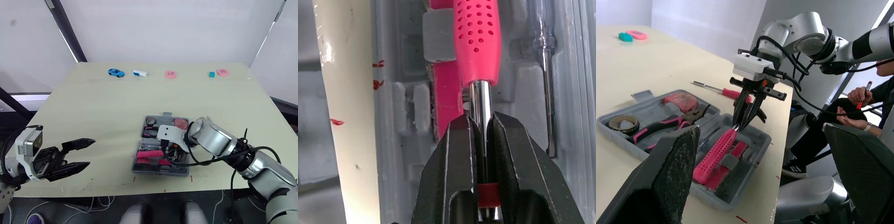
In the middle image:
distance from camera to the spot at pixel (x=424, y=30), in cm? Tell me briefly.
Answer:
The spot at pixel (x=424, y=30) has a depth from the camera of 12.7 centimetres.
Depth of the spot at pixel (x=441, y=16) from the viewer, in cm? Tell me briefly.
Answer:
In camera coordinates, the spot at pixel (x=441, y=16) has a depth of 12.5 centimetres.
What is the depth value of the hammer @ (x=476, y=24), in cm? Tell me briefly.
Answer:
The camera sees the hammer @ (x=476, y=24) at a depth of 9.5 centimetres.
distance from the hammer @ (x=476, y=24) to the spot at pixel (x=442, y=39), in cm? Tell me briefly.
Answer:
The hammer @ (x=476, y=24) and the spot at pixel (x=442, y=39) sit about 3.4 centimetres from each other.
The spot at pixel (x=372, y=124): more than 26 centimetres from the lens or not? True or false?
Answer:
False
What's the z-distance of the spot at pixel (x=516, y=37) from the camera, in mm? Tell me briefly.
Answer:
From the viewpoint of this photo, the spot at pixel (x=516, y=37) is 122 millimetres away.
